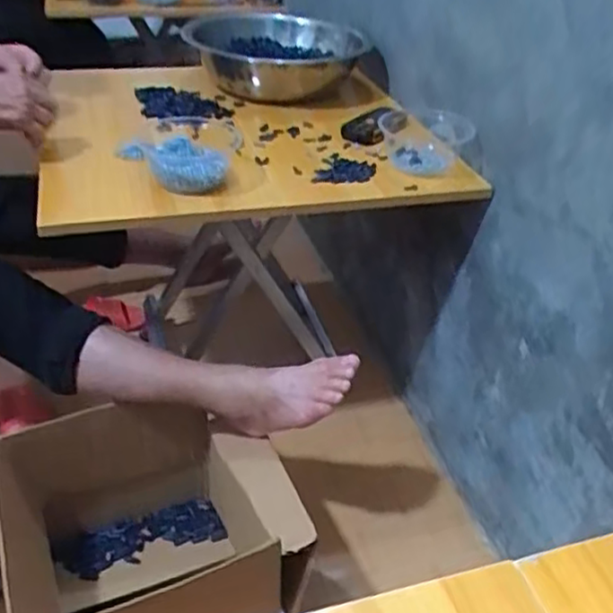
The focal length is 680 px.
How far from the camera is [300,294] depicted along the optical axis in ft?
4.69

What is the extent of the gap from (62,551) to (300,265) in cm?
80.3

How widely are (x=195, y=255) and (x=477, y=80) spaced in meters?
0.66

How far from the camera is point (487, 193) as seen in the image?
3.143ft

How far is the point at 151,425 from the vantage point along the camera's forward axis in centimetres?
92.0

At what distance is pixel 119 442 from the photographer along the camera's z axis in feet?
3.05

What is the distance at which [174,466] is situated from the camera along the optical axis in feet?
3.13

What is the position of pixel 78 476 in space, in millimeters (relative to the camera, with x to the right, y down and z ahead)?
(-314, 234, 940)

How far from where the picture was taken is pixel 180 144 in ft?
2.95

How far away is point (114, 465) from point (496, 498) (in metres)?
0.56

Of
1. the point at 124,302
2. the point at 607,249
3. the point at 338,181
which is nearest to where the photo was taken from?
the point at 607,249

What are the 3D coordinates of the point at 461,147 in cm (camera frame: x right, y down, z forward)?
(22.6, -23.1, 98.4)

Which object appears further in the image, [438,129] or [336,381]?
[438,129]

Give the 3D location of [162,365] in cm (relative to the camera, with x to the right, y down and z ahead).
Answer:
(-18.9, 7.8, 89.8)

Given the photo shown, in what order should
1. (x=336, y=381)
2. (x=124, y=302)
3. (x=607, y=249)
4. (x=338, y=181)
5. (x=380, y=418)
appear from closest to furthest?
(x=607, y=249)
(x=336, y=381)
(x=338, y=181)
(x=380, y=418)
(x=124, y=302)

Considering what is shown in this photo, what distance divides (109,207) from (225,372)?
332mm

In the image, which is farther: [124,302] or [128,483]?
[124,302]

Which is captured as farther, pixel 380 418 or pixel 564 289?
pixel 380 418

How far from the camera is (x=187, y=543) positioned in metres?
1.01

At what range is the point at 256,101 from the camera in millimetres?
1184

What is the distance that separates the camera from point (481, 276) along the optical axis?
0.99 metres

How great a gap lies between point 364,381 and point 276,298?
0.25 meters

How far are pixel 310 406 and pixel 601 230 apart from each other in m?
0.40
